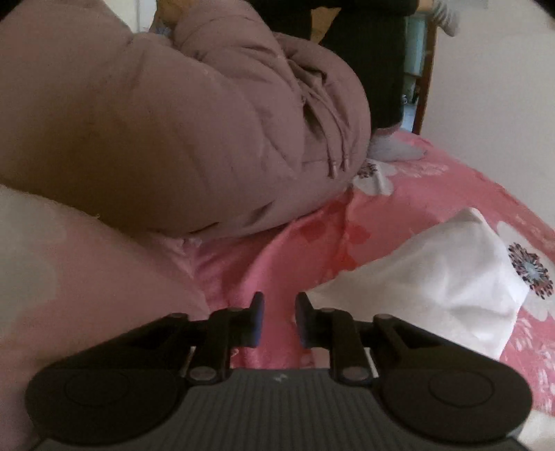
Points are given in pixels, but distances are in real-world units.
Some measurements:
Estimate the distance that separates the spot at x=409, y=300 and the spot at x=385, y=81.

Close to 46.7 centimeters.

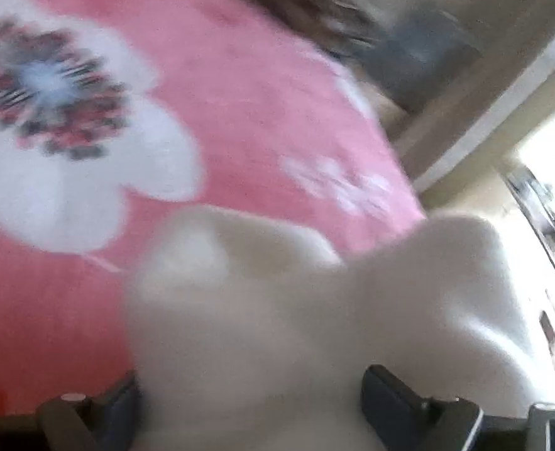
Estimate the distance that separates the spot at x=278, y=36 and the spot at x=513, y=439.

Close to 69.7 centimeters.

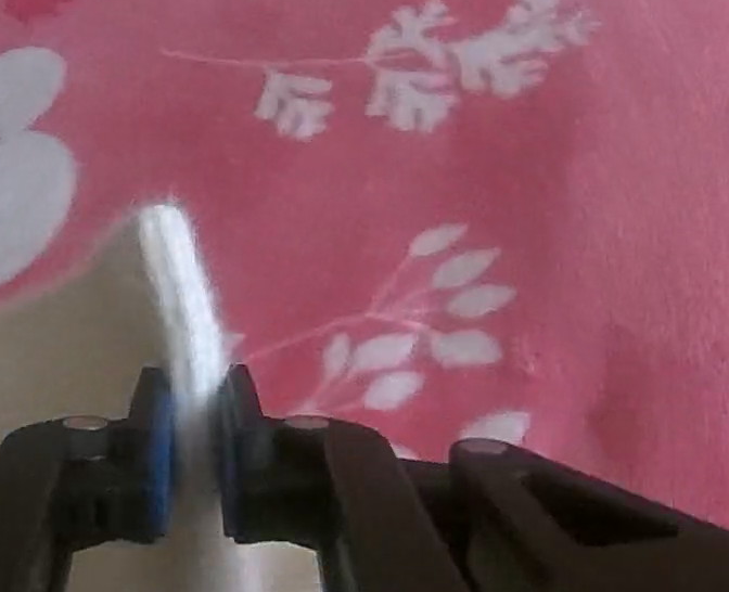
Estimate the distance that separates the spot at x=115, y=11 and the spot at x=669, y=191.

Close to 34.5 centimeters.

